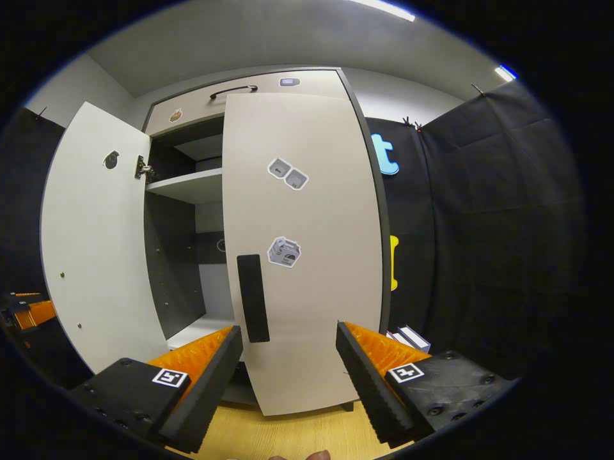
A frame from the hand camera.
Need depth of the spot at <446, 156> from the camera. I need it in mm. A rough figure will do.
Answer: 850 mm
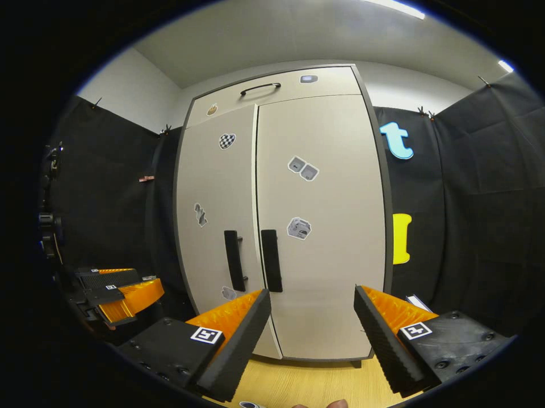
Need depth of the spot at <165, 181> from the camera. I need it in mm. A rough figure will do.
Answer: 857 mm
